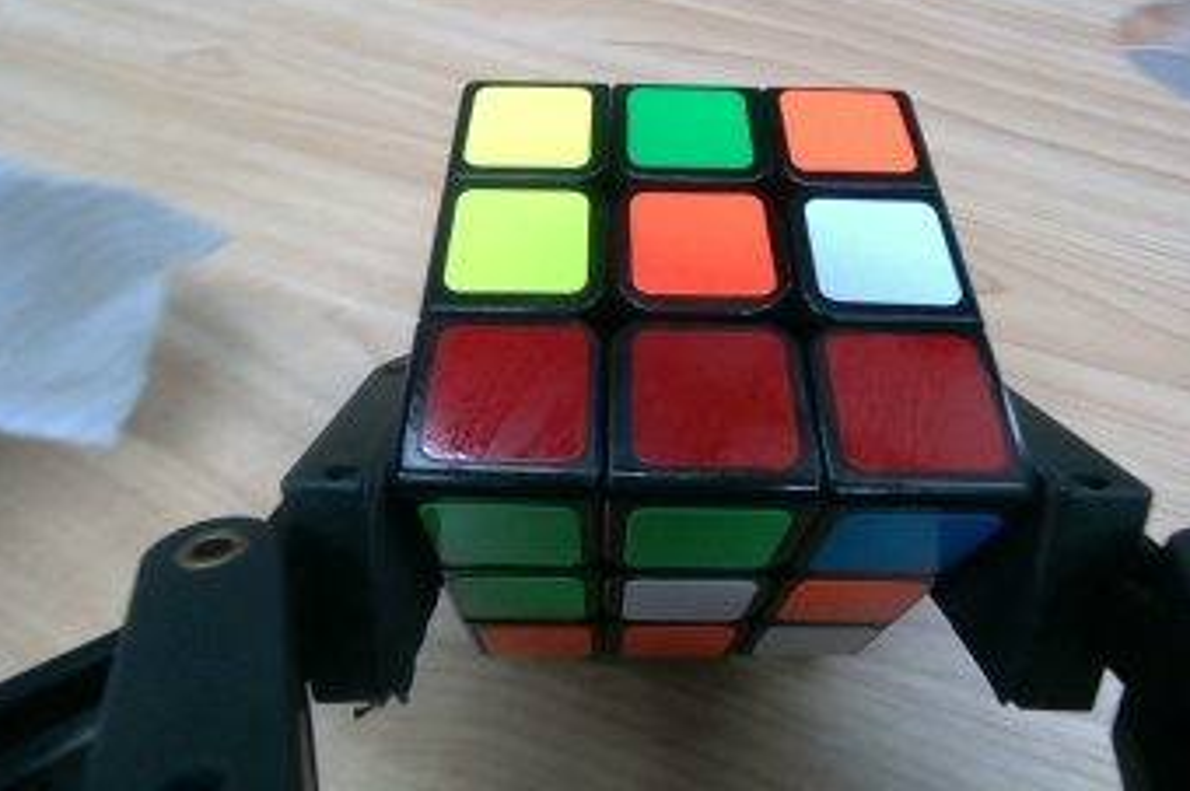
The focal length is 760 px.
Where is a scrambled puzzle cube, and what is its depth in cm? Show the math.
Pixel: (694, 285)
Edges: (414, 370), (992, 370)
Size in the image = 992 - 414 = 578 px
Real size: about 5.5 cm
Depth = focal length * real size / size in the image = 760 * 5.5 / 578 = 7.2 cm
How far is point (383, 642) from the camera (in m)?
0.069
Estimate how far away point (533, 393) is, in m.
0.071
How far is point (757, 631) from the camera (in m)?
0.091
